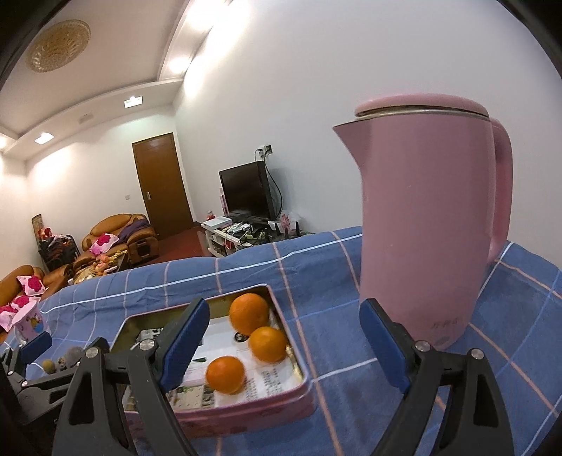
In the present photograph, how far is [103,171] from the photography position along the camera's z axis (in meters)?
2.889

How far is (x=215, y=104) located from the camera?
1.994 meters

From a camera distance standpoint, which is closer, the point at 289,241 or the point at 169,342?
the point at 169,342

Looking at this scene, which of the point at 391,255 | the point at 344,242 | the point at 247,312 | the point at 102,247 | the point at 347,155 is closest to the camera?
the point at 391,255

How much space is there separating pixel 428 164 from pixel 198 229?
14.441 ft

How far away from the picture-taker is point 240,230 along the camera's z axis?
1.755 metres

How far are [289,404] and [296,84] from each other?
1472 millimetres

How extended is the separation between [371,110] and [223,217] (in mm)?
2253

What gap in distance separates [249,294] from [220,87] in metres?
2.389

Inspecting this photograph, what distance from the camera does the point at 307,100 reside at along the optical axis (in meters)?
1.089

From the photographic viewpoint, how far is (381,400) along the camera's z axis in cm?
12.7

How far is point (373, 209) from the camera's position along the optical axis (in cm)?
15.7

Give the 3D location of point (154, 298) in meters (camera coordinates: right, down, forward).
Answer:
(-0.197, 0.088, 0.280)

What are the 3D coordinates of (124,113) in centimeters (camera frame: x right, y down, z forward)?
(-314.0, -253.9, 283.1)

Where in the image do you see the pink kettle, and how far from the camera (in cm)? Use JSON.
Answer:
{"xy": [429, 218], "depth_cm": 11.4}

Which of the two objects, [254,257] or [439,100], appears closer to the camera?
[439,100]

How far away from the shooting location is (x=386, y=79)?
2.226ft

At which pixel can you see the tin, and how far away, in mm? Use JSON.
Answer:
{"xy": [281, 410], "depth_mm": 116}

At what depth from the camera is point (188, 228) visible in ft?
13.990
